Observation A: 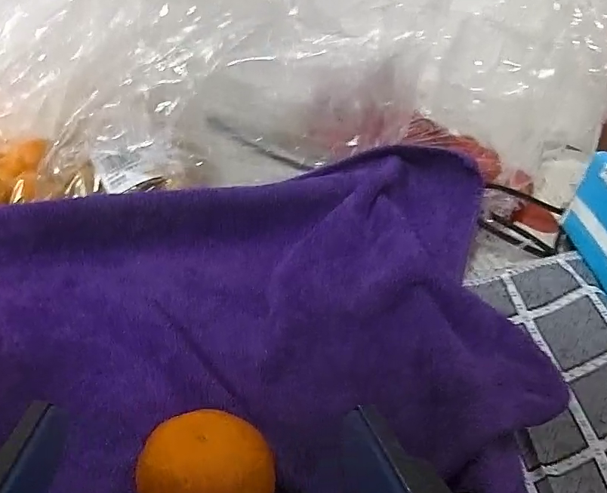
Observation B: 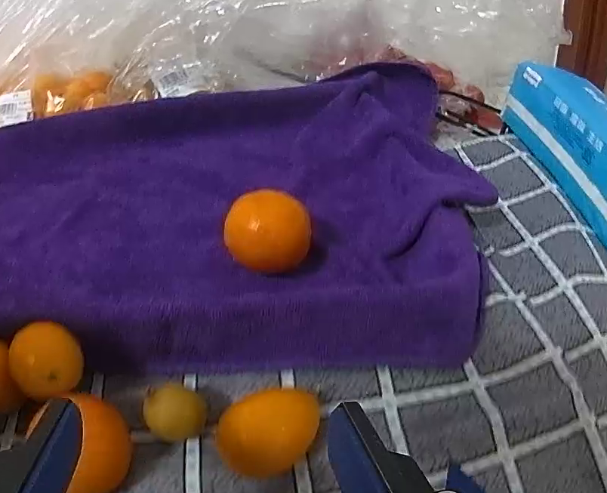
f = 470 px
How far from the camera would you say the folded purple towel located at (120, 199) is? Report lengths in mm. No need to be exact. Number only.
283

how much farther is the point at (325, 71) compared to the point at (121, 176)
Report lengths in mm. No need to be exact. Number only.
65

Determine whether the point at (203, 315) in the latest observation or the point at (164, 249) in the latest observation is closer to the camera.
point at (203, 315) in the latest observation

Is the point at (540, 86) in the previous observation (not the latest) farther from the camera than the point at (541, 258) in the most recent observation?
Yes

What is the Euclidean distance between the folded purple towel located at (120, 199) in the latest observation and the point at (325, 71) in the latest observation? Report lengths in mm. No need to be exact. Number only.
198

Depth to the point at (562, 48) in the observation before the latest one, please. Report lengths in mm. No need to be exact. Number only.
289

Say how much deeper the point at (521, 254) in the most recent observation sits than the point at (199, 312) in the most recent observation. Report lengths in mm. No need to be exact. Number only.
80

